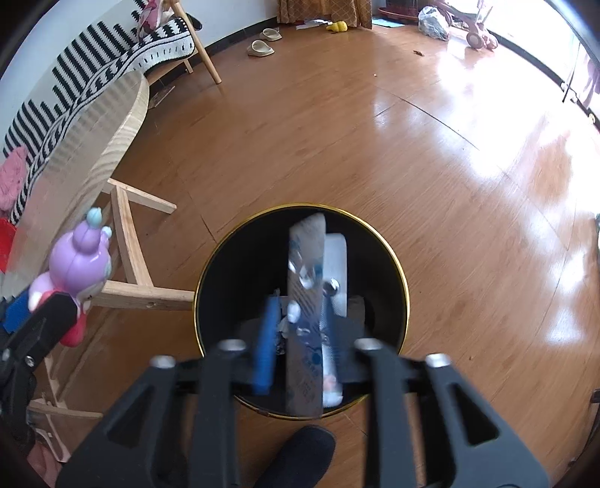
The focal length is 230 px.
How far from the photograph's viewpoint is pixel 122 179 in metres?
0.844

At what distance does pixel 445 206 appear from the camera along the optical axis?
19.27 inches

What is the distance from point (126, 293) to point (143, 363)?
40.9 centimetres

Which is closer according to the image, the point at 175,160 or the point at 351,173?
the point at 351,173

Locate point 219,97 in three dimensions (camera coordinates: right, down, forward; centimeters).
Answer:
(-39.3, -71.2, 88.9)

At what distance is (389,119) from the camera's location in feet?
2.053

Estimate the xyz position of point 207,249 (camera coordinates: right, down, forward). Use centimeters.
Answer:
(-25.2, 1.0, 58.2)

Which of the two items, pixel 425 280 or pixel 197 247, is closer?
pixel 425 280

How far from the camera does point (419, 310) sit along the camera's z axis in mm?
424

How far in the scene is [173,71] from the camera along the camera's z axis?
1.180m

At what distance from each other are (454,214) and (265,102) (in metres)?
0.782

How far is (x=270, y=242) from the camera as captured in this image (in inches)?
12.65

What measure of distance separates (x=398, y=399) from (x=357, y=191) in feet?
1.791

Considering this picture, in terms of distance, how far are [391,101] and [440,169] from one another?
0.336 m

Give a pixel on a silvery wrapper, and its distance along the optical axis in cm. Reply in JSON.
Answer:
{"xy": [306, 300], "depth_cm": 10.4}

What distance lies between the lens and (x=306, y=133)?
0.664 meters

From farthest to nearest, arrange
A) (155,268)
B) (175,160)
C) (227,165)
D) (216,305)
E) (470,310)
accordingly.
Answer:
(175,160) > (227,165) > (155,268) > (470,310) > (216,305)

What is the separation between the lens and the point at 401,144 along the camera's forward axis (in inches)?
22.86
